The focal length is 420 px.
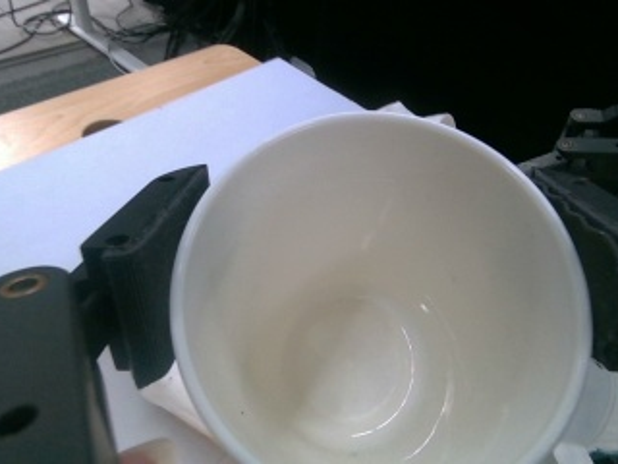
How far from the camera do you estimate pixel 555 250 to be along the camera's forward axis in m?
0.080

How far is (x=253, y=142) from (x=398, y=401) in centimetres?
38.0

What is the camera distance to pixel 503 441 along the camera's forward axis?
77mm

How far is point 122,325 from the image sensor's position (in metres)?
0.079

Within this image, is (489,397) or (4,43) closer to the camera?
(489,397)

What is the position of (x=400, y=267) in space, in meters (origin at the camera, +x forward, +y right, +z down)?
(0.116, 0.026, 0.010)

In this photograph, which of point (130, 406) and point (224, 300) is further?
point (130, 406)

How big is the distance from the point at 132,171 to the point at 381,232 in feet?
1.110

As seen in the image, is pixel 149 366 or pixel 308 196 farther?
pixel 308 196

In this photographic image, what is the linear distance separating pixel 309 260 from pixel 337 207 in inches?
0.65

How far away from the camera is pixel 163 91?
51.5 cm

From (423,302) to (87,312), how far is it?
80 mm

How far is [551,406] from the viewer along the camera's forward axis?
0.073 meters

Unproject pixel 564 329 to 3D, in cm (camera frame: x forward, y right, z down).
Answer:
(7.7, 5.0, 1.9)

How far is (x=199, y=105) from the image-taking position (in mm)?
479

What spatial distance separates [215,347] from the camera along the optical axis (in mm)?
90

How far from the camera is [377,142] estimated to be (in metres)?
0.099

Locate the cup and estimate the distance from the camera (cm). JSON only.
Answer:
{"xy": [383, 298], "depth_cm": 12.2}
